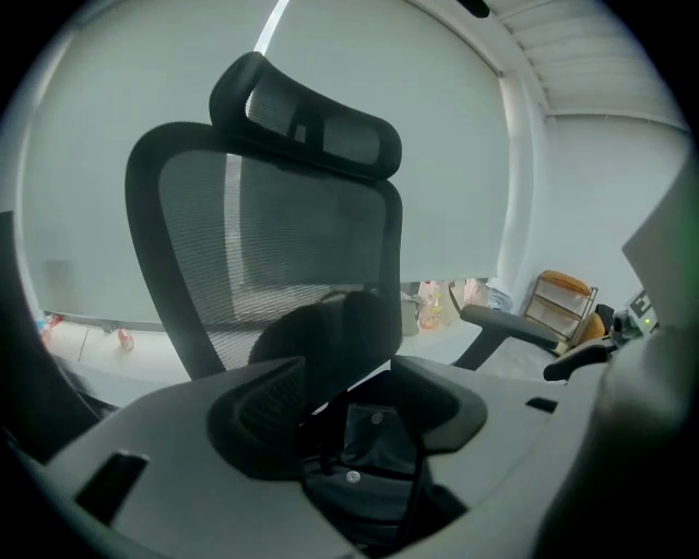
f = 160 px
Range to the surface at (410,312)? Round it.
26 inches.

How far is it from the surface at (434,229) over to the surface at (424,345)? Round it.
Straight line: 20 inches.

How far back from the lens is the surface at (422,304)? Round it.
That's 27 inches.

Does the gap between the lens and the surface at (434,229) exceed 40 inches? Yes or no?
No

